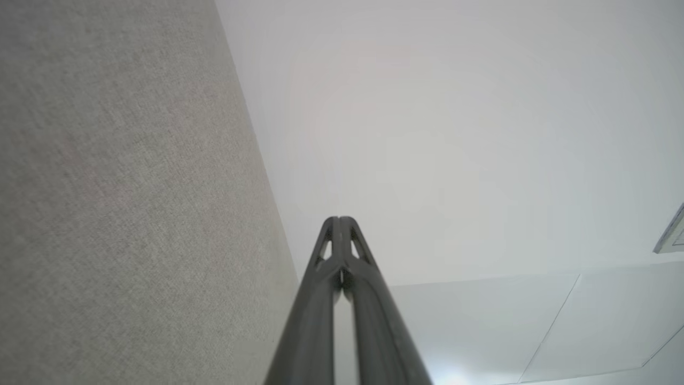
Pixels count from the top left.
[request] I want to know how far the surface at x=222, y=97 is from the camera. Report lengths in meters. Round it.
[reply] 0.30
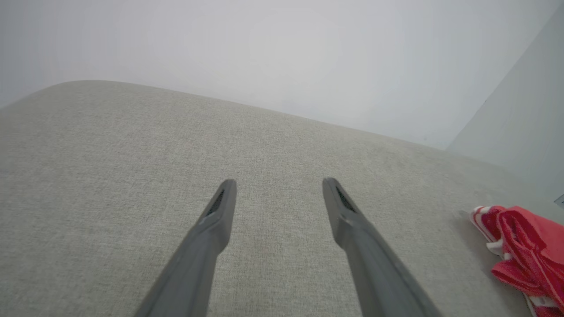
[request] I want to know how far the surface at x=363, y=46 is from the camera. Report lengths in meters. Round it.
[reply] 0.53
